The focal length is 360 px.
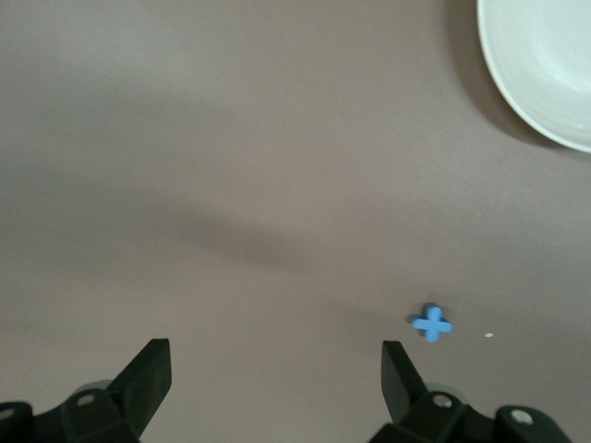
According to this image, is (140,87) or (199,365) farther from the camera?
(199,365)

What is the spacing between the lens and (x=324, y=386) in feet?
1.000

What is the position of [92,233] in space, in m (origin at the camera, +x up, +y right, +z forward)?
(-0.006, -0.162, 0.280)

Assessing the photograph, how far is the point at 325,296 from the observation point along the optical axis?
28.6 centimetres

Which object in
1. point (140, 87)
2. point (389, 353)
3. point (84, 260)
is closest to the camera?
point (389, 353)

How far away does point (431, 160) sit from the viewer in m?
0.258

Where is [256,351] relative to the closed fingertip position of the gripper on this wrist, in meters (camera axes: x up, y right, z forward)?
(-0.043, -0.025, 0.135)

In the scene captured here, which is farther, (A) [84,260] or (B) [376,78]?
(A) [84,260]

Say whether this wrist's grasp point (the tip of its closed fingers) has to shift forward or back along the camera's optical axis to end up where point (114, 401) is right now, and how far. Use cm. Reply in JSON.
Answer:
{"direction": "back", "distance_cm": 5.3}

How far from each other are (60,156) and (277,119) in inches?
6.54

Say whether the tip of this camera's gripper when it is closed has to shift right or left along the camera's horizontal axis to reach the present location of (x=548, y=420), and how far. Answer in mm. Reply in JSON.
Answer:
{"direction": "right", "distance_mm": 77}

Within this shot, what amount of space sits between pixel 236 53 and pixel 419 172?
0.506 feet

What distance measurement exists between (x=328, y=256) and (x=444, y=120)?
5.09 inches

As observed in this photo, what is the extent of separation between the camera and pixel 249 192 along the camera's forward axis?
268mm

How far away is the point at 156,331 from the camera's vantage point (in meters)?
0.298

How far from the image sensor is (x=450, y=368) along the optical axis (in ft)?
0.974

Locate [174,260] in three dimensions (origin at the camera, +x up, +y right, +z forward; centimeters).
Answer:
(-2.8, -9.8, 28.3)

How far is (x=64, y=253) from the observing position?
0.285 meters

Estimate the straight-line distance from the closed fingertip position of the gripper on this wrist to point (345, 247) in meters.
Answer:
0.129

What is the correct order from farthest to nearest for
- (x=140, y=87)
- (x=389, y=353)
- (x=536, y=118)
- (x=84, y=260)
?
(x=84, y=260), (x=140, y=87), (x=536, y=118), (x=389, y=353)

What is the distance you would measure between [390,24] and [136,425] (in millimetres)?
262

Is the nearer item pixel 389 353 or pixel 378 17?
pixel 389 353

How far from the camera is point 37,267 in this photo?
289 millimetres

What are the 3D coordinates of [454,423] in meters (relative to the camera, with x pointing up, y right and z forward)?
(-0.053, 0.042, 0.095)

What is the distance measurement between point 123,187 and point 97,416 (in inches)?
8.19

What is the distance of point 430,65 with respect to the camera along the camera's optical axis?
24.3 centimetres

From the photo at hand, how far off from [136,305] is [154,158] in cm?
12.3
